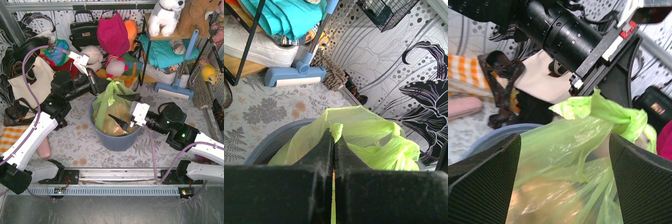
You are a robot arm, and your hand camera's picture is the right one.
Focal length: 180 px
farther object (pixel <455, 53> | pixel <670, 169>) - Pixel <455, 53>.
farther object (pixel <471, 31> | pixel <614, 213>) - Pixel <471, 31>.
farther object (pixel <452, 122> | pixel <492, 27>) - Pixel <492, 27>.
